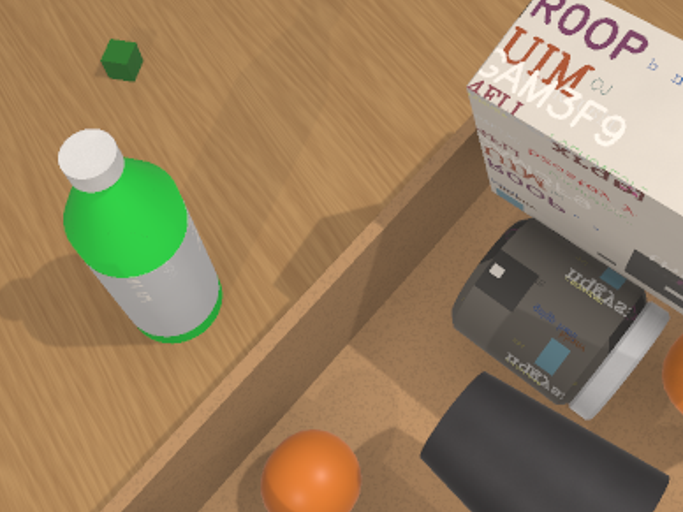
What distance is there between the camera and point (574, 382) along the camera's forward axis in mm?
448

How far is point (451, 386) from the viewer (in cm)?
51.8

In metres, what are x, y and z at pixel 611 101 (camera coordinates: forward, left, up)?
(0.329, -0.113, 0.065)

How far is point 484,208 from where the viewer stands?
1.883 feet

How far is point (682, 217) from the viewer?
0.314 m

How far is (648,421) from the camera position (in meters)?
0.504

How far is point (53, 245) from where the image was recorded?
1.898 ft

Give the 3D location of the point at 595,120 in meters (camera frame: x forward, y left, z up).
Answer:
(0.329, -0.107, 0.057)

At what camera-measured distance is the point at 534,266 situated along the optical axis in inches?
18.01

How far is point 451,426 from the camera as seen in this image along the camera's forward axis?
37.9cm

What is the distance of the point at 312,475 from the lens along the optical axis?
437mm
